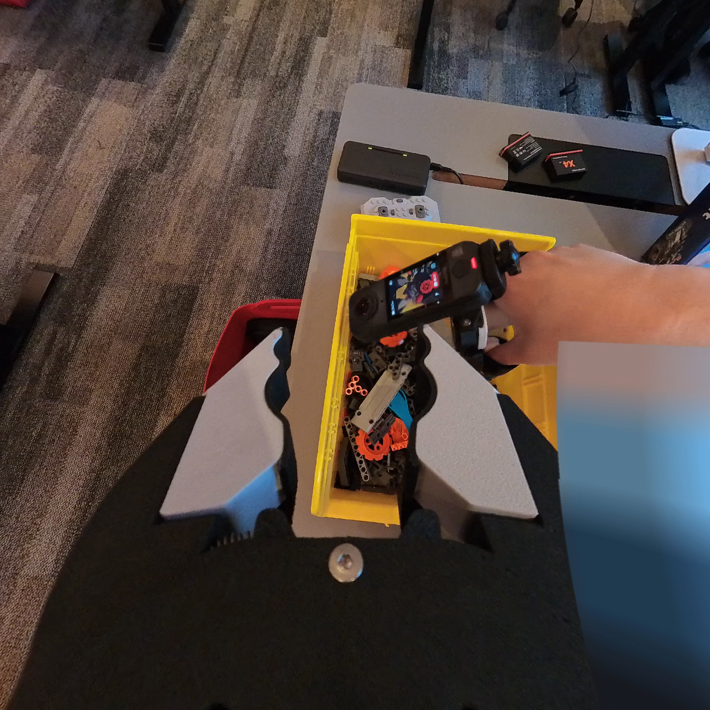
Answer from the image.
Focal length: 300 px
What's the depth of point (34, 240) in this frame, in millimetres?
1183 mm
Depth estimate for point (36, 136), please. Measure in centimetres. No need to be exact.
132 cm
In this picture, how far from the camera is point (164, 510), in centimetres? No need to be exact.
6 cm
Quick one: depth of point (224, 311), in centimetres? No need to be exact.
114 cm
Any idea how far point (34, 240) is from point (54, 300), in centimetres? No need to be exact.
29 cm
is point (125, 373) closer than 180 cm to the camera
Yes
